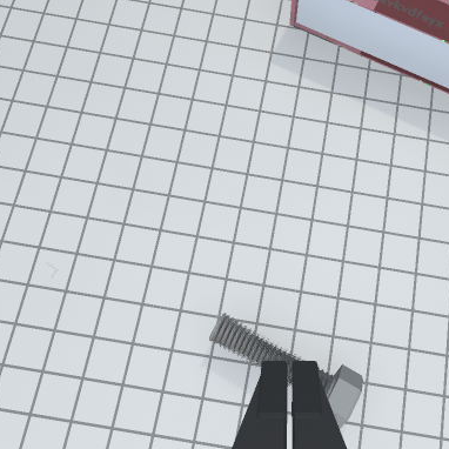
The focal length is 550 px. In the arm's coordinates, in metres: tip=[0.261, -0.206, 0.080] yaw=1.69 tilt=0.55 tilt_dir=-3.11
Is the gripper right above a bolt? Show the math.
Bolt: at (245, 343)
Spot straight below the gripper: (277, 381)
Error right in the image ≈ -0.012 m
Error up in the image ≈ 0.014 m
Image right, in the arm's axes = (cos(yaw), sin(yaw)) = (cos(1.69), sin(1.69)) = (-0.119, 0.993)
Image up, in the arm's axes = (-sin(yaw), cos(yaw)) = (-0.993, -0.119)
Move = error right × image right + error up × image up = -0.012 × (-0.119, 0.993) + 0.014 × (-0.993, -0.119) = (-0.012, -0.014) m
Target = tip + move = (0.261, -0.206) + (-0.012, -0.014) = (0.249, -0.220) m
Distance to move = √((-0.012)² + (-0.014)²) = 0.018 m
Lined up (within 0.02 m)? 0.018 < 0.02, so yes
